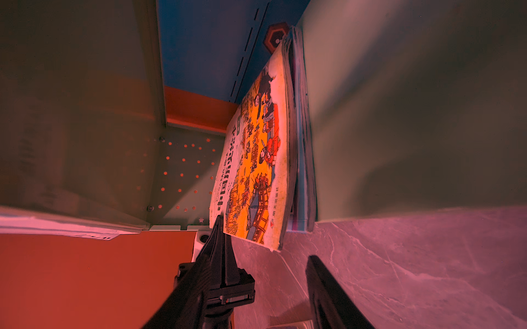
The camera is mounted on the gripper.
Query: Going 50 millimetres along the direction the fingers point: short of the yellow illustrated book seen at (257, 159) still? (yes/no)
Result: yes
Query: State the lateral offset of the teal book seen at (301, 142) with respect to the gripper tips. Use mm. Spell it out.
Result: thirty-nine millimetres right
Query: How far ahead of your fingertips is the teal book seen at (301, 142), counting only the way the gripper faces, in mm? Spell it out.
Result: eighty millimetres
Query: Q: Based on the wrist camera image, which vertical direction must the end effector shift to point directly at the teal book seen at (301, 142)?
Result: up
